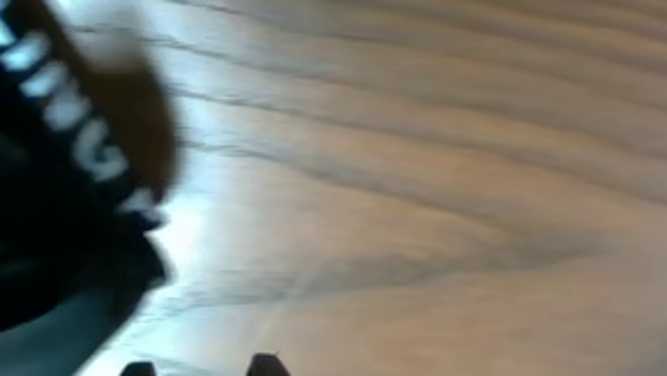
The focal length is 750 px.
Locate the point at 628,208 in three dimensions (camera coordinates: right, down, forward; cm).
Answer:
(6.0, 0.4, 16.9)

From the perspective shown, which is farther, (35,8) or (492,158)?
(492,158)

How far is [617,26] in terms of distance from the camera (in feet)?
0.46

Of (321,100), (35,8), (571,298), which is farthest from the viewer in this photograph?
(571,298)

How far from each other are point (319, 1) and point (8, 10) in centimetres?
5.2

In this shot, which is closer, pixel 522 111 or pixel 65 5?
pixel 65 5

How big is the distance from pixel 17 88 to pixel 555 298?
4.98 inches

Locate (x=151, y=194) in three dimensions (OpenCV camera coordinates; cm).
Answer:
(-3.6, 0.1, 14.6)

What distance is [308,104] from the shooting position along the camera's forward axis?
0.460 ft

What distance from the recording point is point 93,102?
13.2cm

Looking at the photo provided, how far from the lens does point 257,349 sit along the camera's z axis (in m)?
0.18

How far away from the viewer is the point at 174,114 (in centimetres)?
13.6

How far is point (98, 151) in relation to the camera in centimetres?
13.2

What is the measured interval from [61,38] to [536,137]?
92 millimetres

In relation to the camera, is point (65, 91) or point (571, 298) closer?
point (65, 91)

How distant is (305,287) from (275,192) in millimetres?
28

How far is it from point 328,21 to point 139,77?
0.04 m

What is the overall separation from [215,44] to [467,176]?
0.06 m

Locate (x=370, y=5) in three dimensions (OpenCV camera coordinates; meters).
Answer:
(0.006, -0.031, 0.131)

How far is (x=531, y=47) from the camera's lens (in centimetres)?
14.1

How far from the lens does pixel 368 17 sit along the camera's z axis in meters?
0.13

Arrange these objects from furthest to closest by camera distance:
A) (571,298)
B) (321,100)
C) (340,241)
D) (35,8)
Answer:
1. (571,298)
2. (340,241)
3. (321,100)
4. (35,8)

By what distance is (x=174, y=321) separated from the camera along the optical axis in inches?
6.64
